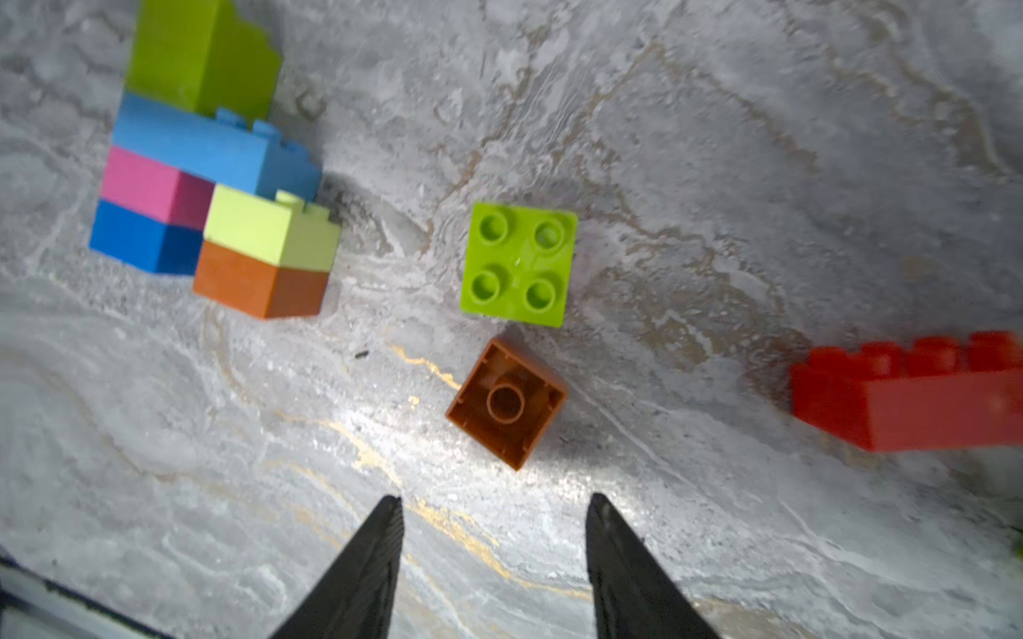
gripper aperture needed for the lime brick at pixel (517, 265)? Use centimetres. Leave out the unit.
3.1
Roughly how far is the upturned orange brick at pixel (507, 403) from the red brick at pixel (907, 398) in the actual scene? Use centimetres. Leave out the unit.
11.6
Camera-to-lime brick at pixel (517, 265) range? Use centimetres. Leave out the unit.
10.5
